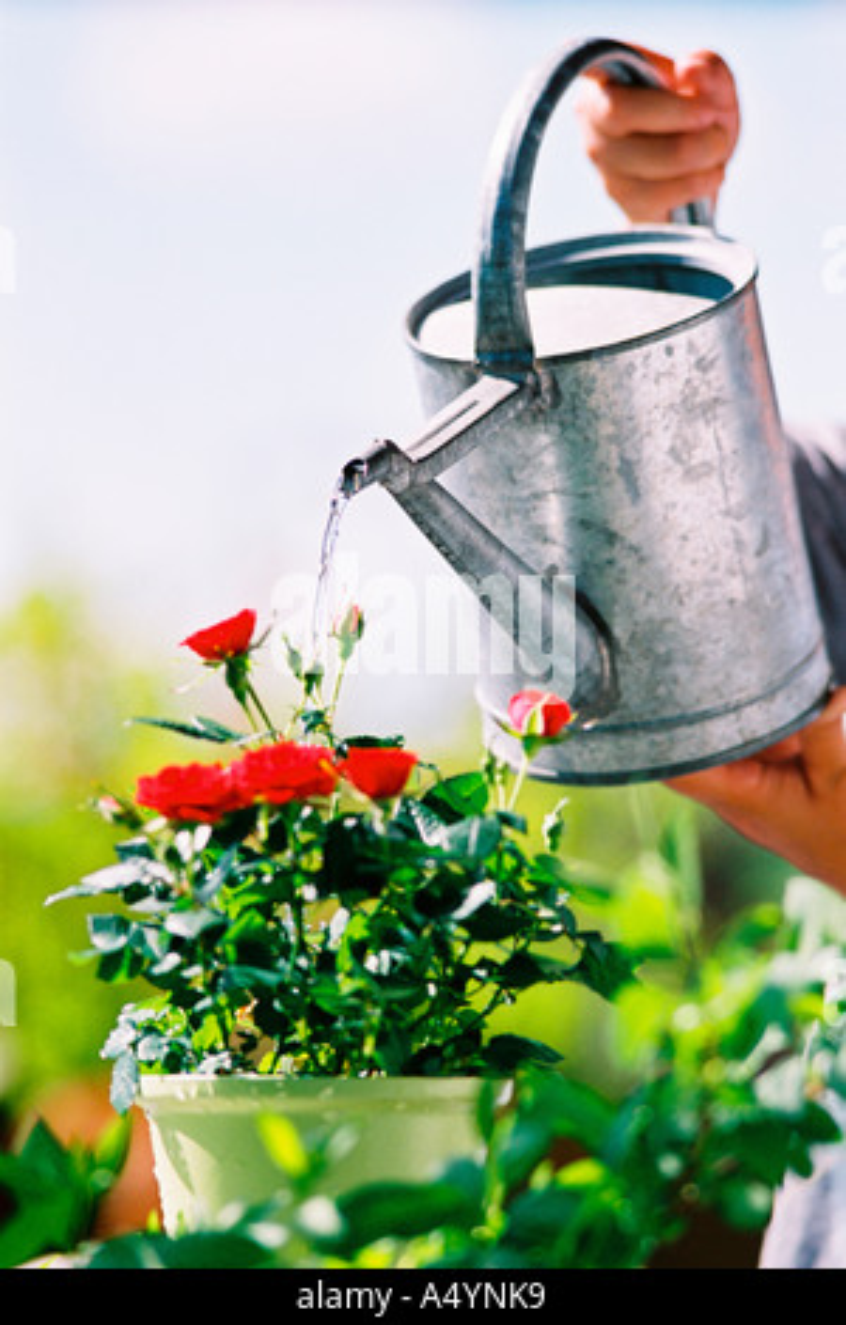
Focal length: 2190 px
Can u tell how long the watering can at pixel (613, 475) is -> Around 387mm long.
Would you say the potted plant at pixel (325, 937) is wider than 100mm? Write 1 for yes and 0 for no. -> 1
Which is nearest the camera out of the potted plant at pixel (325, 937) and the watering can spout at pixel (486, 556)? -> The potted plant is nearer the lens.
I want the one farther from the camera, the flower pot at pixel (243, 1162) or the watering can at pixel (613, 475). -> I'd go with the watering can.
